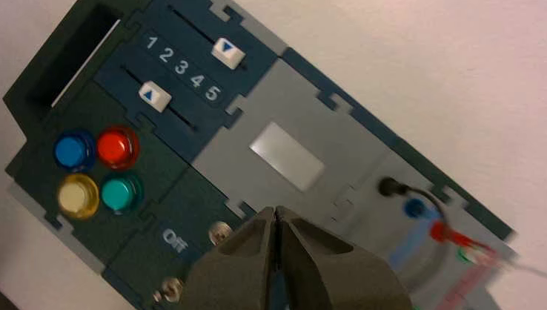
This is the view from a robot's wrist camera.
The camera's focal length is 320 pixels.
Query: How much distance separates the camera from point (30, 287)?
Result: 12.4 in
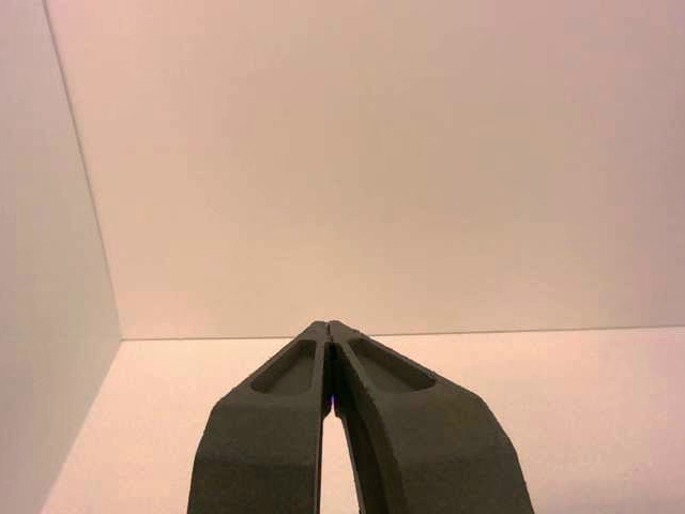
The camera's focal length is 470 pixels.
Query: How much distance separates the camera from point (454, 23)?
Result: 21.6 in
